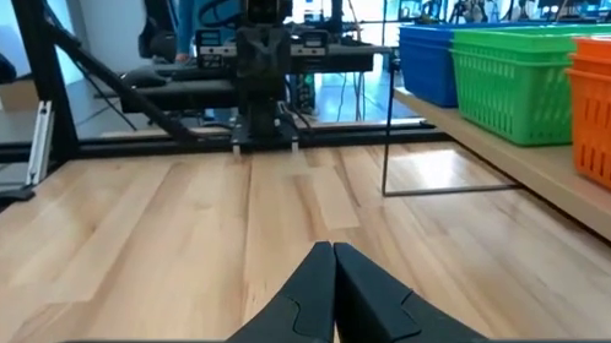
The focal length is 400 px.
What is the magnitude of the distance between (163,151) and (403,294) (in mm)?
711

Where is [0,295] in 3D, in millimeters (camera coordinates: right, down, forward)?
(-281, 115, 357)

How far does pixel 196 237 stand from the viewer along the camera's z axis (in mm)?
452

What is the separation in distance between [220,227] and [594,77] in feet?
1.26

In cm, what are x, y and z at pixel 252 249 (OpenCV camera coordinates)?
(-5.8, 8.4, 42.8)

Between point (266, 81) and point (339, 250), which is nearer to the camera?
point (339, 250)

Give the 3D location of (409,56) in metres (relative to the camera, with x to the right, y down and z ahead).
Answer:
(0.110, -0.121, 0.430)

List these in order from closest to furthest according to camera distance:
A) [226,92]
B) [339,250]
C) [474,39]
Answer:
[339,250] → [474,39] → [226,92]

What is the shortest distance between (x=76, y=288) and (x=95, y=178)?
30.2 centimetres

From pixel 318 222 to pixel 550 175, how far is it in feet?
0.96

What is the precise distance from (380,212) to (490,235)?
0.417ft

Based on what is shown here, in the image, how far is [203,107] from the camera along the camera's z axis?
1059 millimetres

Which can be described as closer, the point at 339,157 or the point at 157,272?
the point at 157,272

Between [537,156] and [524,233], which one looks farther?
[524,233]

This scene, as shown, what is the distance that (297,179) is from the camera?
23.92 inches

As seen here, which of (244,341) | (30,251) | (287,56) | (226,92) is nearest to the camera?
(244,341)

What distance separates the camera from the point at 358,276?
0.08 meters

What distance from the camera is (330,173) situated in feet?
2.06

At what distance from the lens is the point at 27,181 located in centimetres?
59.9

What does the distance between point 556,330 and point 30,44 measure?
0.80 m

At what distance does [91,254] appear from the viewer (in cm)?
42.2

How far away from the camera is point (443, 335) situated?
0.06m

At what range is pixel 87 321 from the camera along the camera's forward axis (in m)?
0.33
